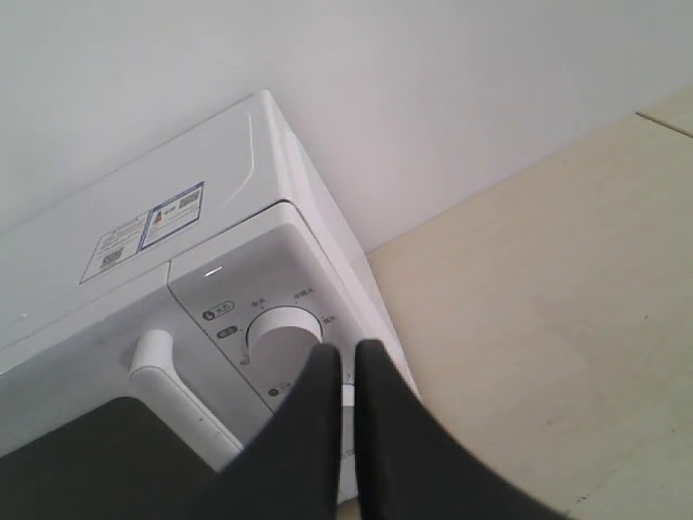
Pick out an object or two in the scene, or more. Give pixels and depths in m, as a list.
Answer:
- handle [174,394]: 0.295 m
- dial panel [284,332]: 0.310 m

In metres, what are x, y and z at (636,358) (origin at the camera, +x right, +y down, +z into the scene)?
(0.232, 0.096, 0.428)

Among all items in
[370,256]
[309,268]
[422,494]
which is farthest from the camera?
[370,256]

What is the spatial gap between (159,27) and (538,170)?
477 mm

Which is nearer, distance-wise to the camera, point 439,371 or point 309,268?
point 309,268

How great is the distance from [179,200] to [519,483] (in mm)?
324

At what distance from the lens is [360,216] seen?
2.233 feet

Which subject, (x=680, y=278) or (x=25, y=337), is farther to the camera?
(x=680, y=278)

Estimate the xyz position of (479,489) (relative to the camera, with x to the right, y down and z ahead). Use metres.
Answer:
(0.016, 0.030, 0.065)

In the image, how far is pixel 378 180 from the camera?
0.66 metres

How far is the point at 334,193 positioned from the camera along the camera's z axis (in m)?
0.65

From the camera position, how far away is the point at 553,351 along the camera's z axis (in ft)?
1.54

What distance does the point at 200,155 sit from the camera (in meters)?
0.47

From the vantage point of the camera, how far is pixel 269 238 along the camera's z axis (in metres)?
0.30

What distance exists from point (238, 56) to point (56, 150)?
8.39 inches

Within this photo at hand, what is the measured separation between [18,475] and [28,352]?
0.10 meters

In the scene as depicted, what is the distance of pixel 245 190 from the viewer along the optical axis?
1.156 ft

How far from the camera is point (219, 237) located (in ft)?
1.04
